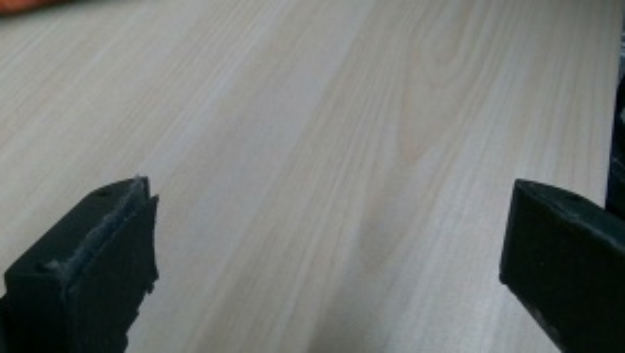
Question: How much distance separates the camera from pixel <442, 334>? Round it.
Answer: 14 cm

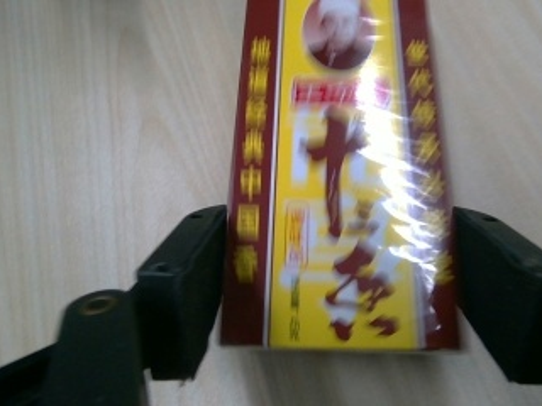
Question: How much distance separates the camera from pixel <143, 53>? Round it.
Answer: 15 cm

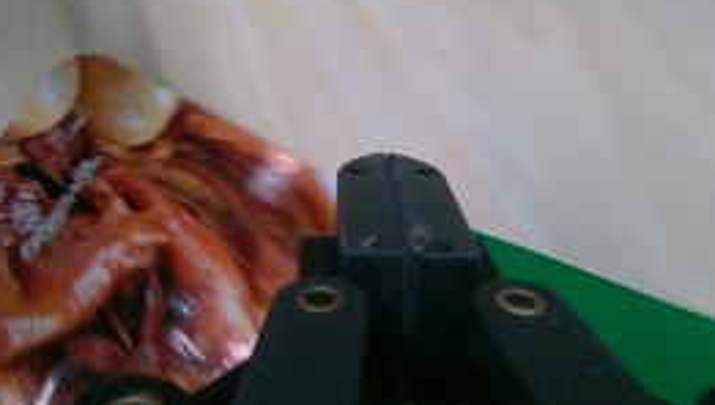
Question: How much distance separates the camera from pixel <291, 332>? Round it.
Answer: 6 cm

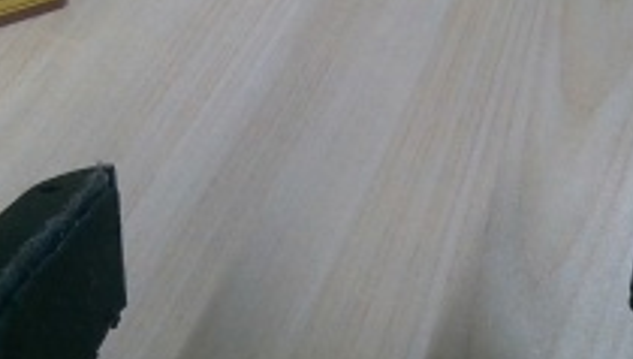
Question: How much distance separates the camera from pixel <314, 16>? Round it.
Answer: 16 cm

